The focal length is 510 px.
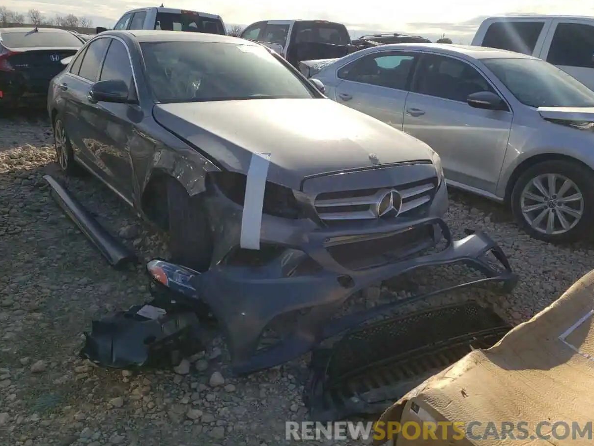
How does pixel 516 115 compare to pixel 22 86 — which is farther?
pixel 22 86

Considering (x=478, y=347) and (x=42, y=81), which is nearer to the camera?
(x=478, y=347)

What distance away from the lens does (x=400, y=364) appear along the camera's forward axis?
268 centimetres

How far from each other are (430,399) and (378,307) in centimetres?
115

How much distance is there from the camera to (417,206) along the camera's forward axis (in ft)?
10.1

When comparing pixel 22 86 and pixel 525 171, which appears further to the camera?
pixel 22 86

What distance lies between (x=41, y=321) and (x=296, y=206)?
1788 mm

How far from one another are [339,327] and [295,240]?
0.49 m

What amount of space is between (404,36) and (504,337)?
12741 millimetres

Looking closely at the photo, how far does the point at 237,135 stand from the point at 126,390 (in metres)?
1.53

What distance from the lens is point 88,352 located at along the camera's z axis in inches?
105

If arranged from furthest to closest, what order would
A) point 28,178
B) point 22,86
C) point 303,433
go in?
point 22,86 → point 28,178 → point 303,433

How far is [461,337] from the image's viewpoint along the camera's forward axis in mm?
2884

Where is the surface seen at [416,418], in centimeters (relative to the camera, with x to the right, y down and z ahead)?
(36, 59, 155)

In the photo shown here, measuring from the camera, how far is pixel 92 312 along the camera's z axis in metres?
3.27

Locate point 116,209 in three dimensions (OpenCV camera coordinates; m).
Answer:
(-1.72, -0.13, 4.87)

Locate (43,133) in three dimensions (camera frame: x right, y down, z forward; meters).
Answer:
(-3.83, -1.36, 7.69)

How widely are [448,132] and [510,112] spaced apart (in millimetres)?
624

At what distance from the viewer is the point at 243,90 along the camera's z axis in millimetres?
3941

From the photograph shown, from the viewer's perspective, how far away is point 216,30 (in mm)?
9858

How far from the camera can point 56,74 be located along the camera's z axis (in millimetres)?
7955

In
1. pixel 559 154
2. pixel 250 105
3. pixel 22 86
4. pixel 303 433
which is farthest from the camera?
pixel 22 86

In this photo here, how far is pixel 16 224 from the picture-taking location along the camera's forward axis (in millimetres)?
4464
